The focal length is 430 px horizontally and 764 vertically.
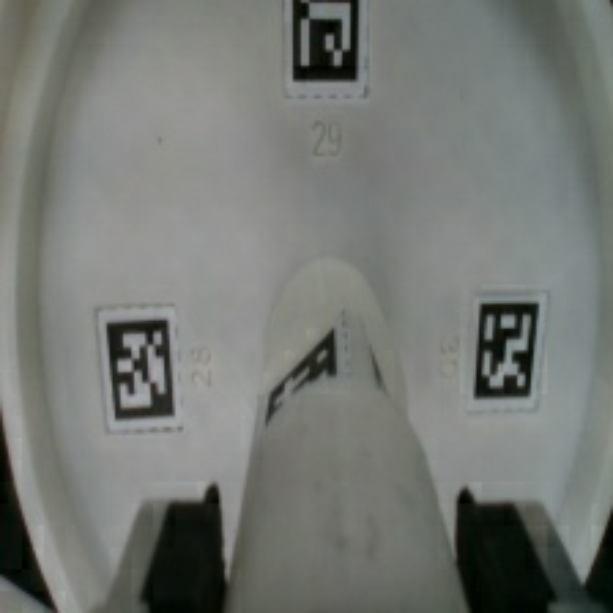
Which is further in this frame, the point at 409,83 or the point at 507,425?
the point at 507,425

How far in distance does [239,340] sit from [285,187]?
33mm

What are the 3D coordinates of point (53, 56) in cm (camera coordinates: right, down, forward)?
(-6.9, -3.7, 11.6)

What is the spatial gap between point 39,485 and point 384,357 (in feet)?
0.375

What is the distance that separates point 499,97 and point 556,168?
2.4cm

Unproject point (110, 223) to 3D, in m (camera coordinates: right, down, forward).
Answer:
(-0.063, -0.014, 0.136)

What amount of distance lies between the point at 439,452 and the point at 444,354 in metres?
0.021

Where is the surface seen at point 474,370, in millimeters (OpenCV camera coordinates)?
(57, 13, 150)

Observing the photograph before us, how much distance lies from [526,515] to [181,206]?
0.345 ft

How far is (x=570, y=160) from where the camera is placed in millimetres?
138

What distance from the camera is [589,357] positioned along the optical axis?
149mm

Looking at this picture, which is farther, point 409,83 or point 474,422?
point 474,422

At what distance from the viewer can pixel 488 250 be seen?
143 mm

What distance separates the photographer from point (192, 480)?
0.501 feet

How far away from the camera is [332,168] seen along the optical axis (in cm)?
13.6

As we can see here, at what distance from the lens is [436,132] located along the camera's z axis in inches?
5.33

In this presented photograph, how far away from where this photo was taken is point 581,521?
0.150m

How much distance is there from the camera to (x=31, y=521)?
140 millimetres

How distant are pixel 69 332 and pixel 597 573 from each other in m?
0.204

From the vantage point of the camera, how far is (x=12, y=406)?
0.132 meters
